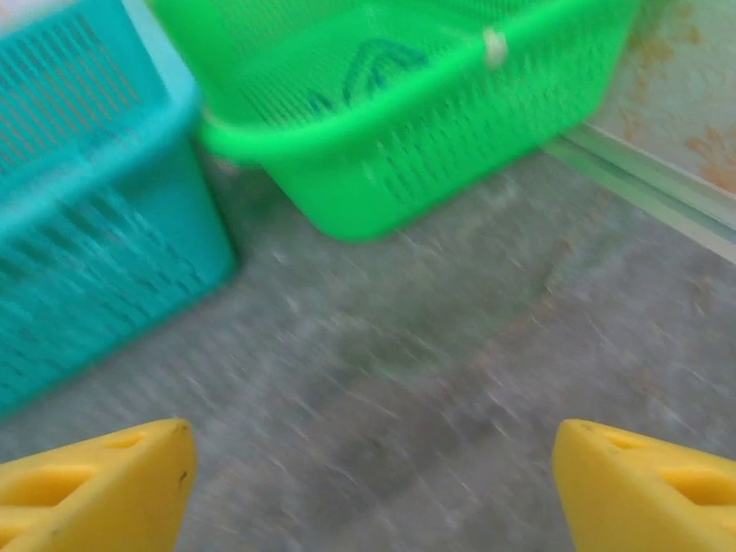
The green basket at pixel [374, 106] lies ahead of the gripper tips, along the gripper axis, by 106 mm.
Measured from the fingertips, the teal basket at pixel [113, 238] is 150 mm away.
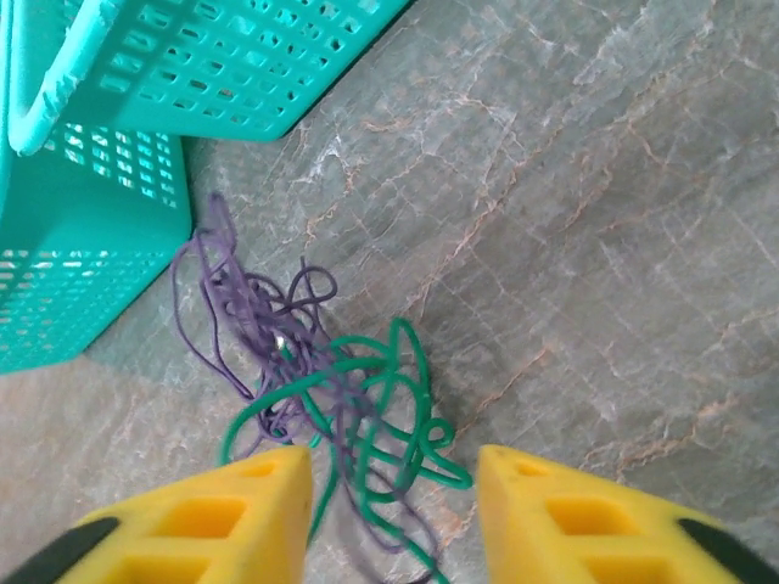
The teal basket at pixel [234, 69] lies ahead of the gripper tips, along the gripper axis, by 137 mm.
